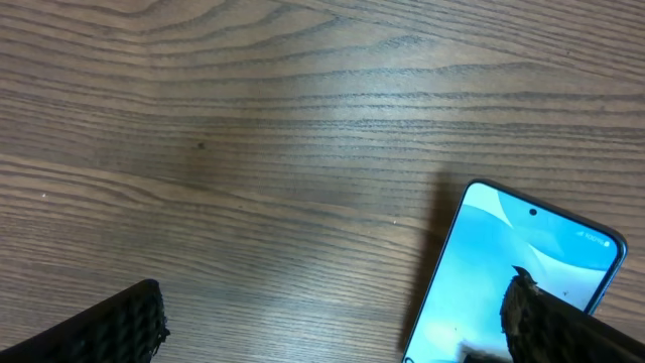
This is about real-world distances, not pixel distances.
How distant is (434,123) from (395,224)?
0.074m

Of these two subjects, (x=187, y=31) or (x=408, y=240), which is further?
(x=408, y=240)

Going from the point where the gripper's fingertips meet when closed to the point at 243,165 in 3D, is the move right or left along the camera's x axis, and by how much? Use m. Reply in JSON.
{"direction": "left", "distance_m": 0.051}

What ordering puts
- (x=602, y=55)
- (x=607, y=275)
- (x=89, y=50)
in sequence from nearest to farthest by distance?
(x=607, y=275) < (x=89, y=50) < (x=602, y=55)

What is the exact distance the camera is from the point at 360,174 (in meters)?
0.222

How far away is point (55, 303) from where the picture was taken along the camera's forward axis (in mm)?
225

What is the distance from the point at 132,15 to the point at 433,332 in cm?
27.4

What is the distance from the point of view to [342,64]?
0.680 ft

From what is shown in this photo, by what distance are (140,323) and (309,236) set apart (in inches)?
6.18

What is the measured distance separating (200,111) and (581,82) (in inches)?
10.02

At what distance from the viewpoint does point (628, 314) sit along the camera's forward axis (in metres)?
0.260

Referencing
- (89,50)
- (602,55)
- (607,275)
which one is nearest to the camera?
(607,275)

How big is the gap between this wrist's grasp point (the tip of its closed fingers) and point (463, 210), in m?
0.124

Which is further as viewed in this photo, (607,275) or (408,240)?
(408,240)

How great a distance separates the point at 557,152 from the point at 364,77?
14.8cm

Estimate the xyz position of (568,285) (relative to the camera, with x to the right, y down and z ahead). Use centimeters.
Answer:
(13.6, 5.7, 18.0)

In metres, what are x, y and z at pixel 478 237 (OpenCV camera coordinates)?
(0.090, 0.032, 0.189)

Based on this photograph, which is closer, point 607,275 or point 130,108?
point 607,275

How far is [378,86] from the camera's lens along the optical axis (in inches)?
8.33

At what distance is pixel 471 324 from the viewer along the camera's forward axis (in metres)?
0.205

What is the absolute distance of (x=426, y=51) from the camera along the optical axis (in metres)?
0.210

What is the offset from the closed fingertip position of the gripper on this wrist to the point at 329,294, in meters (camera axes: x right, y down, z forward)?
(0.005, 0.048, 0.143)

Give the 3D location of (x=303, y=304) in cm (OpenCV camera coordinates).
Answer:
(-1.4, 8.9, 23.8)

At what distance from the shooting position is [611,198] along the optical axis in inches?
9.40

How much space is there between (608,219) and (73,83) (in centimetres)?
37.9

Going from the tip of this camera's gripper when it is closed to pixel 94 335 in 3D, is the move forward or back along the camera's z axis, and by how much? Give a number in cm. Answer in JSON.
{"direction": "back", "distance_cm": 3.2}

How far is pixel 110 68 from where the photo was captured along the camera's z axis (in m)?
0.198
